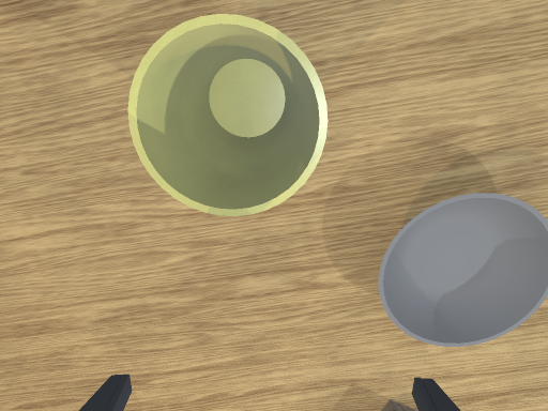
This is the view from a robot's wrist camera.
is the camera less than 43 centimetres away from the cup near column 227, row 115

yes

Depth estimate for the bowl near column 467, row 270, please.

approx. 26.3 centimetres

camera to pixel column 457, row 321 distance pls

approx. 26.6 centimetres

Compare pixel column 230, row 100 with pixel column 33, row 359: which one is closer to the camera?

pixel column 230, row 100

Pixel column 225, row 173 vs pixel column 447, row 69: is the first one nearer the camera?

yes

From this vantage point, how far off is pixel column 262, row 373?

approx. 30.3 centimetres

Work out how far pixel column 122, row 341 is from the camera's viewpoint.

approx. 29.4 centimetres

